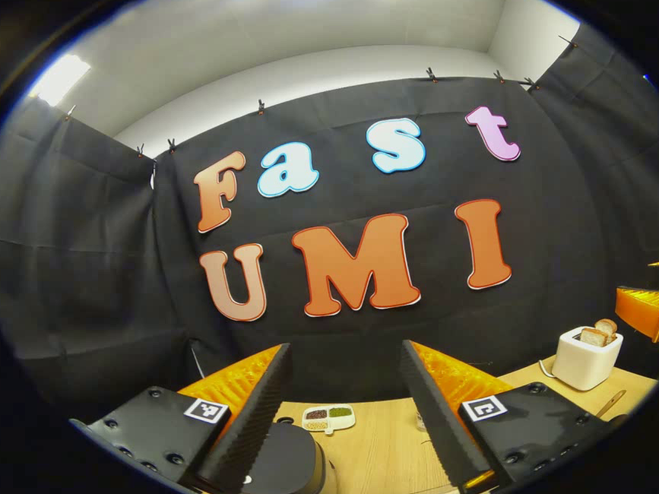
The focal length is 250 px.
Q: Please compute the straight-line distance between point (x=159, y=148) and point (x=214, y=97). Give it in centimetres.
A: 47.1 centimetres
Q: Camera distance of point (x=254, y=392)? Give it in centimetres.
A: 8.3 centimetres
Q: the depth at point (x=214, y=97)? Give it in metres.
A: 1.064 metres
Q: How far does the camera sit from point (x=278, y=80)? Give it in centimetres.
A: 101.5 centimetres
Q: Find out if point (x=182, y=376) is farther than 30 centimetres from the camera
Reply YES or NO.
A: YES
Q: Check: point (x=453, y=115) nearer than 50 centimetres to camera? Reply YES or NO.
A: NO
